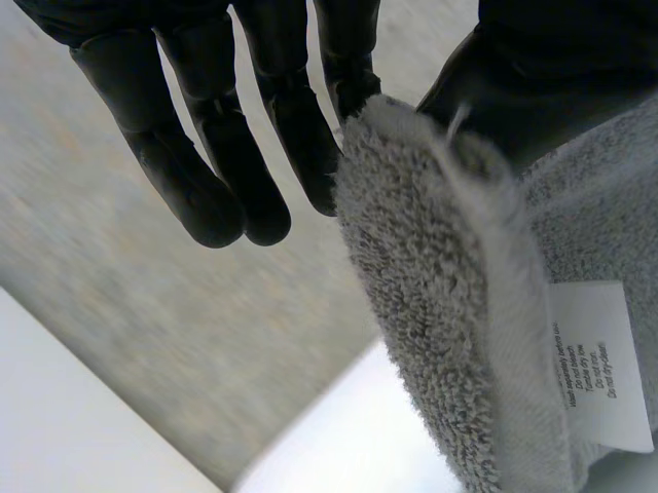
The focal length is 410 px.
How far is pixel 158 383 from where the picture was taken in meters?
0.656

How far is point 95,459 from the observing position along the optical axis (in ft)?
1.723

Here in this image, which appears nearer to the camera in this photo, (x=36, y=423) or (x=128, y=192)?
(x=36, y=423)

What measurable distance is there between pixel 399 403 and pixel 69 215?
573 mm

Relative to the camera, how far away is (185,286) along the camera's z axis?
26.04 inches

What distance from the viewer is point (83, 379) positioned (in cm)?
61.4

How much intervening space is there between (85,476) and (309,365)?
34.9cm

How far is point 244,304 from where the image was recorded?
0.680 meters

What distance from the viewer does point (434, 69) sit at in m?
0.747

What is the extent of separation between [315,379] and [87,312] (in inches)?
15.20

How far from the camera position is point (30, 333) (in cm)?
60.2

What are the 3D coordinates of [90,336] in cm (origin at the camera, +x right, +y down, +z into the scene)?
(-37.9, 13.7, 63.5)

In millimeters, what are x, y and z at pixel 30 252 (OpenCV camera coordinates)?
(-462, 3, 616)

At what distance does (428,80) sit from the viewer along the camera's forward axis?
74.4 centimetres

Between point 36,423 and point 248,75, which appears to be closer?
point 36,423

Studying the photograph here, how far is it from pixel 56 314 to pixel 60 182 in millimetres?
207

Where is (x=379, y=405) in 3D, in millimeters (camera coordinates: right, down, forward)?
(71, 223, 576)

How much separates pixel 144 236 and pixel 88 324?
0.532 ft

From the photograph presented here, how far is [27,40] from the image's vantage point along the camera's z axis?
61.0cm

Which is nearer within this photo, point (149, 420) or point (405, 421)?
point (405, 421)

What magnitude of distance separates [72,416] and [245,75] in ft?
1.900
